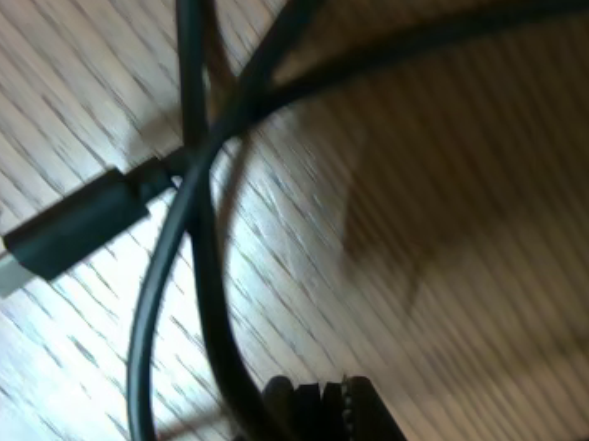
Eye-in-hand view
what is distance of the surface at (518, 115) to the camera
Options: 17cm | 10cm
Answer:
10cm
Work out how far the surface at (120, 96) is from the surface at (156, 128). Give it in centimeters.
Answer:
1cm
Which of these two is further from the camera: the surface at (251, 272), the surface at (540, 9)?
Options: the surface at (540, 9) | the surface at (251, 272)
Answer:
the surface at (251, 272)
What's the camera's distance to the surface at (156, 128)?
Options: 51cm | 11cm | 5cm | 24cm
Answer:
11cm
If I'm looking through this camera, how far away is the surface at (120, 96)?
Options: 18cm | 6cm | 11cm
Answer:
11cm
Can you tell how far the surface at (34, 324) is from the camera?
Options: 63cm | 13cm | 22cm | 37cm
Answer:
13cm
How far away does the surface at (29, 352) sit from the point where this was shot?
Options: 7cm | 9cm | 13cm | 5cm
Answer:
13cm
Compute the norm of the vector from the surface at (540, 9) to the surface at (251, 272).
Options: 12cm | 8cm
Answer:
8cm
